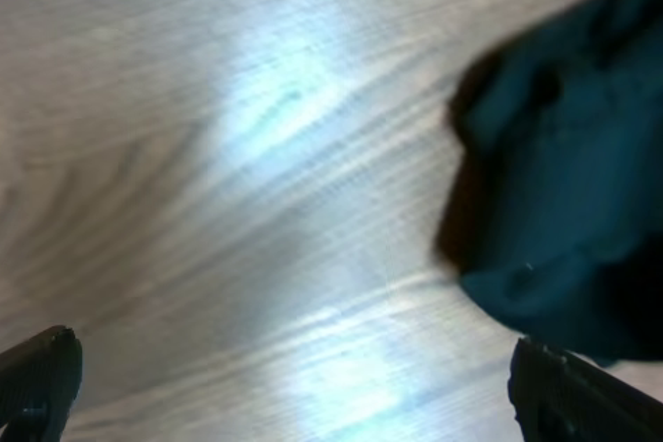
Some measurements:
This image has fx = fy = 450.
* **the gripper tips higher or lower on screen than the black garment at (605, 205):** Lower.
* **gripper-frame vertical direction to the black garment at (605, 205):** Down.
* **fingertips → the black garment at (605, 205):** 24.4 centimeters.
